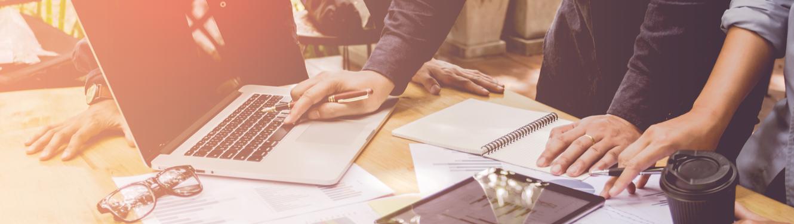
The silver pen located at (621, 171) is at a depth of 69.5 cm.
The spiral binding wire has a width of 1.4 cm.
Seen from the camera, the spiral binding wire lies at a depth of 87.8 cm.
